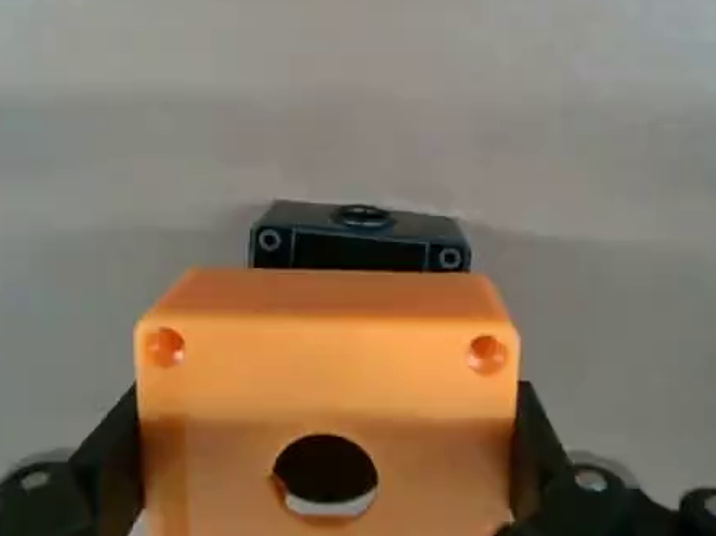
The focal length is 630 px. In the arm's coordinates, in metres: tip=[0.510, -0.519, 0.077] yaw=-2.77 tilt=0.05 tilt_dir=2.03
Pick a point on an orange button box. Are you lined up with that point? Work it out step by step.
Orange button box: at (327, 403)
Going straight down, the gripper lands at: (336, 396)
Offset right in the picture: about 0.001 m
Offset up in the picture: about 0.013 m
Picture right, in the arm's axes = (cos(yaw), sin(yaw)) = (cos(-2.77), sin(-2.77)) = (-0.932, -0.363)
Picture up, in the arm's axes = (-sin(yaw), cos(yaw)) = (0.363, -0.932)
Move = offset right * picture right + offset up * picture up = 0.001 * (-0.932, -0.363) + 0.013 * (0.363, -0.932) = (0.004, -0.012) m
Goal = tip + move = (0.510, -0.519) + (0.004, -0.012) = (0.514, -0.531) m
Length of the move = sqrt(0.004^2 + (-0.012)^2) = 0.013 m
Lined up (within 0.02 m)? 0.013 < 0.02, so yes
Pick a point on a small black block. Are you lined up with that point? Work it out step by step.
Small black block: at (359, 237)
Going straight down, the gripper lands at: (336, 396)
Offset right in the picture: about 0.005 m
Offset up in the picture: about 0.029 m
Picture right, in the arm's axes = (cos(yaw), sin(yaw)) = (cos(-2.77), sin(-2.77)) = (-0.932, -0.363)
Picture up, in the arm's axes = (-sin(yaw), cos(yaw)) = (0.363, -0.932)
Move = offset right * picture right + offset up * picture up = 0.005 * (-0.932, -0.363) + 0.029 * (0.363, -0.932) = (0.006, -0.029) m
Goal = tip + move = (0.510, -0.519) + (0.006, -0.029) = (0.516, -0.548) m
Length of the move = sqrt(0.006^2 + (-0.029)^2) = 0.030 m
Lined up (within 0.02 m)? 0.030 >= 0.02, so no
